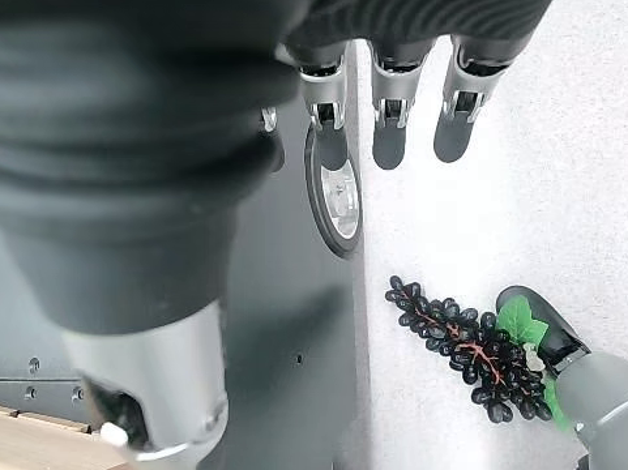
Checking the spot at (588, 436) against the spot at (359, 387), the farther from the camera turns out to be the spot at (359, 387).
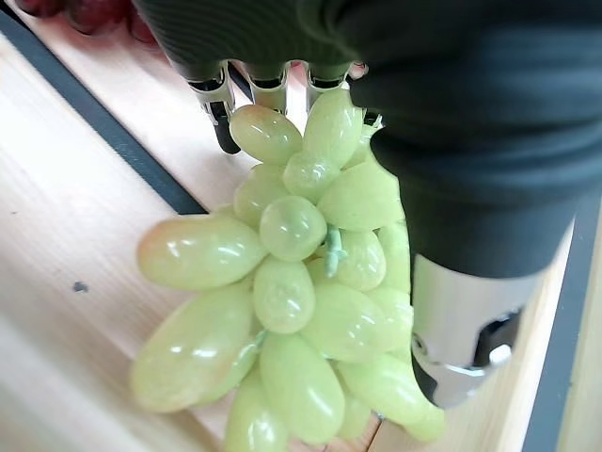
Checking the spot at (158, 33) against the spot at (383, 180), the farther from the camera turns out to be the spot at (383, 180).
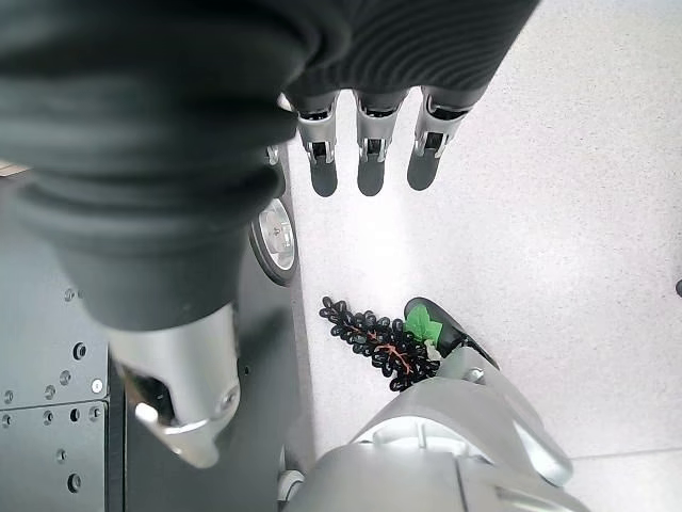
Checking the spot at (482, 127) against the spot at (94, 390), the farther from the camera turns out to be the spot at (482, 127).
